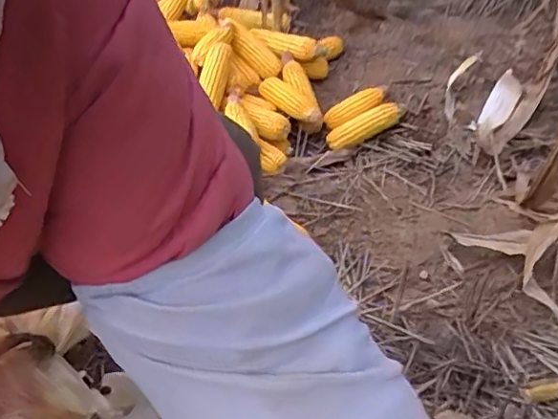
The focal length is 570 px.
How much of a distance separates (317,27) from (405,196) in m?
0.65

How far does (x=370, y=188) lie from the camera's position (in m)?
1.11

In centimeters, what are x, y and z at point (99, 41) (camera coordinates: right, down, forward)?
(-6.3, -5.9, 19.9)

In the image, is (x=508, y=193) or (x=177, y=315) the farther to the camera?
(x=508, y=193)

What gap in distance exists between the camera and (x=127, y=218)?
23.7 centimetres

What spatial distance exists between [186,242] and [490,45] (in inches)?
55.16

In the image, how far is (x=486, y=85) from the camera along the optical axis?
1.24m

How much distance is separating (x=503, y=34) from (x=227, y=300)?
4.821 ft

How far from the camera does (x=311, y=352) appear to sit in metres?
0.29

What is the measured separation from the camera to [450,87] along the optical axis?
1.22 m

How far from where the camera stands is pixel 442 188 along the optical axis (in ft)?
3.56

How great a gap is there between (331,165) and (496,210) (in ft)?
1.05

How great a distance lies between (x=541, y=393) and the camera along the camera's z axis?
0.76 metres

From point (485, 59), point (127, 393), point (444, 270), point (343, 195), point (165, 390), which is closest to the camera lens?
point (165, 390)

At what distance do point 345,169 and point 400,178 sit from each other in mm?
111

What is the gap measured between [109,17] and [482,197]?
937mm

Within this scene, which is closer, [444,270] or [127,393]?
[127,393]

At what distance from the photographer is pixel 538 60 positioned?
4.364 ft

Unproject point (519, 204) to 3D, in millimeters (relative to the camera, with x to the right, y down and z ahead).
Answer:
(404, -9, 987)

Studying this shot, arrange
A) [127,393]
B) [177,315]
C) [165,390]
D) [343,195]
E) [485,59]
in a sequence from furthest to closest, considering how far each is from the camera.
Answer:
[485,59], [343,195], [127,393], [165,390], [177,315]

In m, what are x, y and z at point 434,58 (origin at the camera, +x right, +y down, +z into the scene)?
(0.363, -0.353, 1.361)

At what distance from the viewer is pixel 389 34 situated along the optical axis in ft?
4.95

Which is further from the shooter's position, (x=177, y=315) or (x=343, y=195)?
(x=343, y=195)
